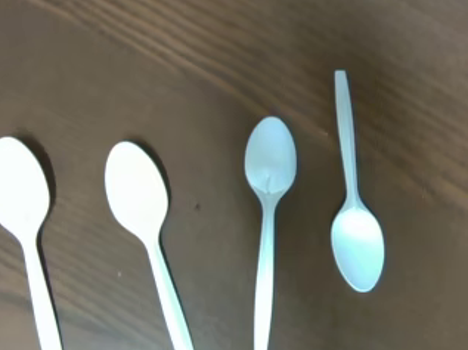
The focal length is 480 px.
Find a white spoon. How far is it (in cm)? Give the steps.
Location: (272, 152)
Endpoints: (270, 117), (270, 322)
Apparent size = 322 - 117 = 205 px
Physical size ≈ 14.8 cm
Depth = focal length * physical size / apparent size = 480 * 14.8 / 205 = 34.7 cm
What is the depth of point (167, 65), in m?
0.350
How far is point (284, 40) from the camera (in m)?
0.366
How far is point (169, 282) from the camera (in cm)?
32.4
